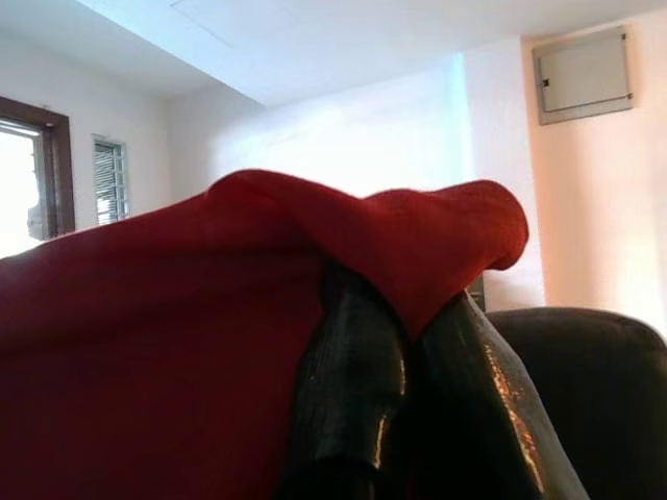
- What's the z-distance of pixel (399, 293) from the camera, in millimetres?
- 62 millimetres.
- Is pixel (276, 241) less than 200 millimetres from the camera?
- Yes.
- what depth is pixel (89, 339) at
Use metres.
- 0.106 metres.
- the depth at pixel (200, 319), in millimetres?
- 101 millimetres.
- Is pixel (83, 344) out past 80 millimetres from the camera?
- Yes.
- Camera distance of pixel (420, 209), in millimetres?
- 70 millimetres.
